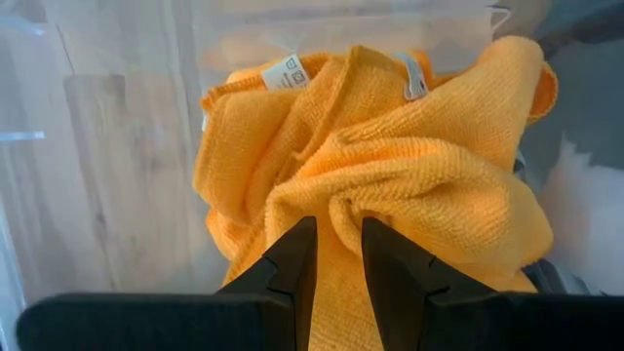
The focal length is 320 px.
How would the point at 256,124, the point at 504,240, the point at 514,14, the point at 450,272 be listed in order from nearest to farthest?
1. the point at 450,272
2. the point at 504,240
3. the point at 256,124
4. the point at 514,14

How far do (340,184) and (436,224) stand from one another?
0.111 feet

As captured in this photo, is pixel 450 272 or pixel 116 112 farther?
pixel 116 112

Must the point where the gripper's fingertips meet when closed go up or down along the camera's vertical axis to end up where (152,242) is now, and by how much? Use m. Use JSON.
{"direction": "down", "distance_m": 0.033}

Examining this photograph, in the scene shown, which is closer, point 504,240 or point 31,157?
point 504,240

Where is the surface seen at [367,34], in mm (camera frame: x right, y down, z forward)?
(39, -105, 230)

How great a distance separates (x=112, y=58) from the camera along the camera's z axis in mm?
229

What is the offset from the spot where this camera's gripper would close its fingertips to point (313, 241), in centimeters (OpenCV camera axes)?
(-1.0, -0.2, -2.2)

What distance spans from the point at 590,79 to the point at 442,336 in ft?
0.933

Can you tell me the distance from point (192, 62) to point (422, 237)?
0.206 m

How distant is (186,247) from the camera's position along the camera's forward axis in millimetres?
258

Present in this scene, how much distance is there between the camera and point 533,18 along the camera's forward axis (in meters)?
0.230

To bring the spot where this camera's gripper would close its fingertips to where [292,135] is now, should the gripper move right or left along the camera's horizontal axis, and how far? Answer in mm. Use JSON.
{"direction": "left", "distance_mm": 21}

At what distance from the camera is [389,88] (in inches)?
5.24

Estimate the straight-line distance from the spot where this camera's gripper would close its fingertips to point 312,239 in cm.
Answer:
2.6

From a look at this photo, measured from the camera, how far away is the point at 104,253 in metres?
0.257

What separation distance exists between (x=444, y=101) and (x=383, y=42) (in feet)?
0.427

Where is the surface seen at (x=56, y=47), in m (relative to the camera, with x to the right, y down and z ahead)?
(-0.187, -0.095, 0.226)

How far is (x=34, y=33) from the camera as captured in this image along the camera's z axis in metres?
0.224

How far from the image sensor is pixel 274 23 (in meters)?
0.227

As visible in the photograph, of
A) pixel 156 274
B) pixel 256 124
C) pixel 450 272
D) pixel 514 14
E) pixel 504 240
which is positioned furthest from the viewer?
pixel 156 274

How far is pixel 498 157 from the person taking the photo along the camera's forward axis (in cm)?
12.4

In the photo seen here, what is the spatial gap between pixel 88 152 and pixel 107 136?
0.82 inches

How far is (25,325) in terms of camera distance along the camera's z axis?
0.113 feet

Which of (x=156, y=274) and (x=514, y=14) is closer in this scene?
(x=514, y=14)

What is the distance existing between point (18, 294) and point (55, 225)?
7.2 cm

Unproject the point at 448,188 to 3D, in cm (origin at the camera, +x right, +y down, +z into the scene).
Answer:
(4.5, 0.3, 10.6)
